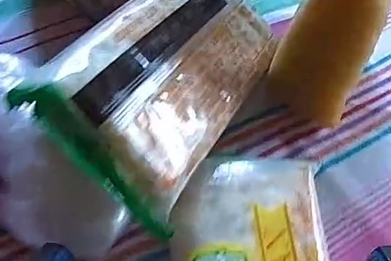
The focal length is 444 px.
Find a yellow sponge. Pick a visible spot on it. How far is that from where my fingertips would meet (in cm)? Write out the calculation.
Where the fingertips would meet: at (216, 243), depth ≈ 13.1 cm
Yellow sponge: at (337, 20), depth ≈ 13.9 cm
Forward = object depth − fingertip depth = 13.9 − 13.1 = 0.8 cm
Right of the fingertips ≈ 3.9 cm
Down from the fingertips ≈ -7.0 cm
Straight-line distance = √(forward² + right² + down²) = √(0.8² + 3.9² + (-7.0)²) = 8.1 cm
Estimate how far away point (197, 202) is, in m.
0.129
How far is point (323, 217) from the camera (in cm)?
15.7
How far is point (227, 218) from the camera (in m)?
0.127
